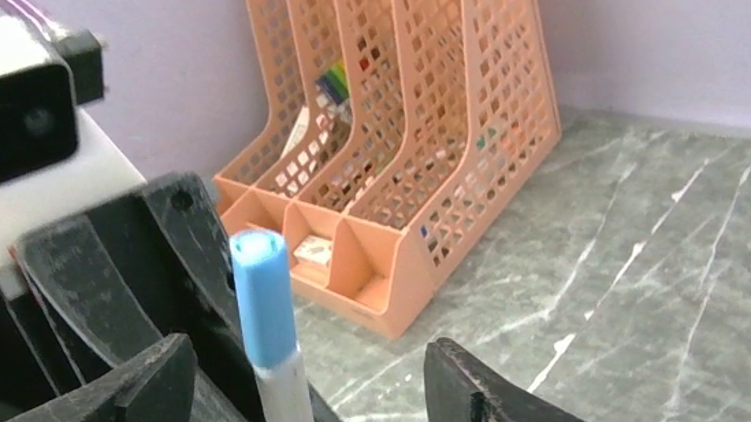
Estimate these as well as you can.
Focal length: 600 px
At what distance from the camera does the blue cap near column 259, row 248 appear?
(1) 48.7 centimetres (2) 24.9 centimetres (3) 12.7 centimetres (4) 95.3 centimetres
(3)
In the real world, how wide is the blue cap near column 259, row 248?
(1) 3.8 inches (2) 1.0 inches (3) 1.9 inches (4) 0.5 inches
(4)
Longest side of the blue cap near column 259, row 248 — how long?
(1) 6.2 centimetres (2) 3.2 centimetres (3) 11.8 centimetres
(2)
